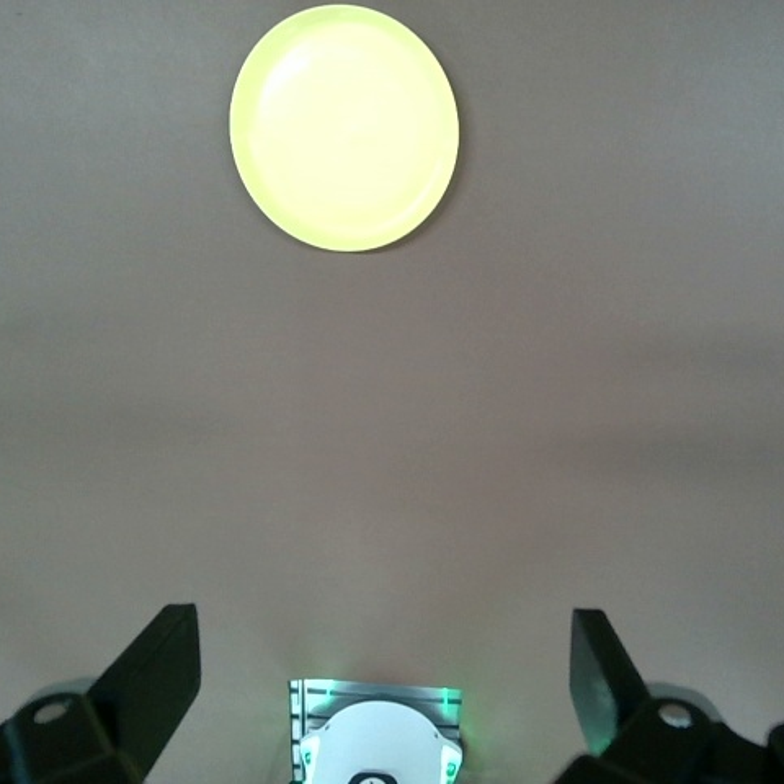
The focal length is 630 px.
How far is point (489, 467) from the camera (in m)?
0.616
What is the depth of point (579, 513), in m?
0.629
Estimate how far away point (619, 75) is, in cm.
49.9
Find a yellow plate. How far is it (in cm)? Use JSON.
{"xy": [343, 115], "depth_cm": 51.2}
